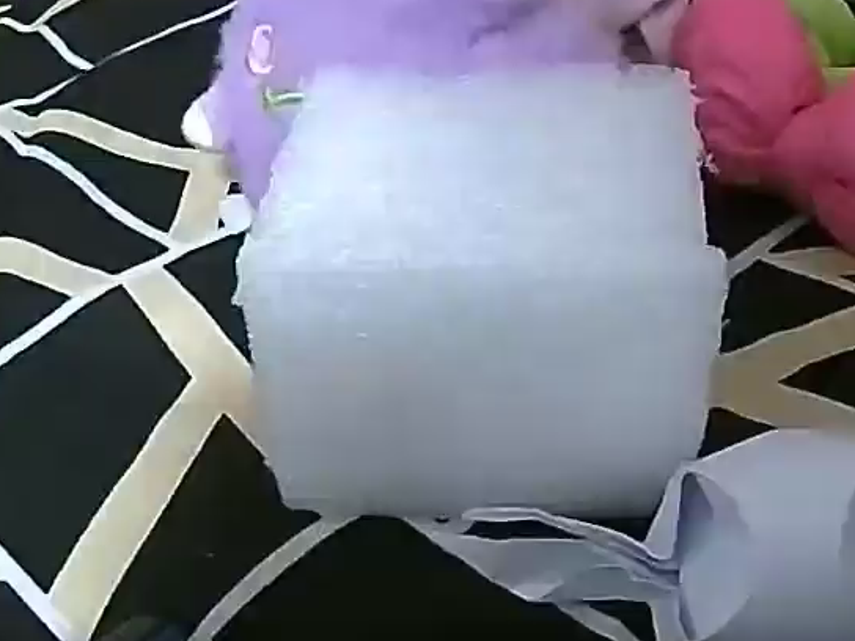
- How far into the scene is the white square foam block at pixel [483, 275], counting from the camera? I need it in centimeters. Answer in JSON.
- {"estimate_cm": 14.6}
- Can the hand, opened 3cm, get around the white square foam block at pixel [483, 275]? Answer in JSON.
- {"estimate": false}
